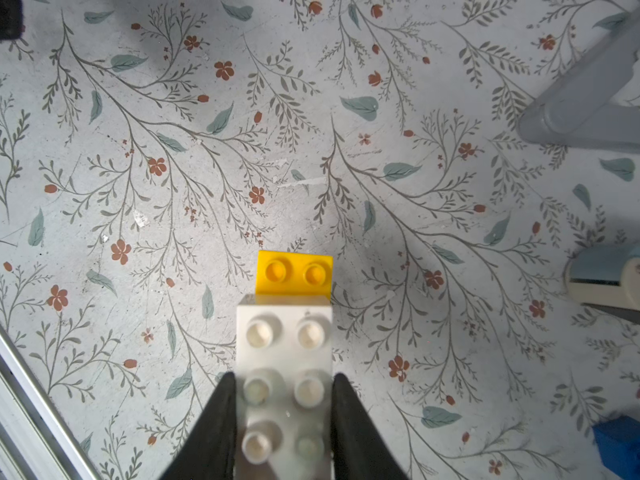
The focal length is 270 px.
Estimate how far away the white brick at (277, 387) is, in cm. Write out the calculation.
Real size ≈ 2.8 cm
Opposite edges: (237, 387), (331, 387)
Size in pixels = 331 - 237 = 94 px
Depth = focal length × real size / size in pixels = 270 × 2.8 / 94 = 8.0 cm
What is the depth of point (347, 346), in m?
0.226
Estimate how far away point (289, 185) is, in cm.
22.9
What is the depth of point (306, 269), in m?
0.106
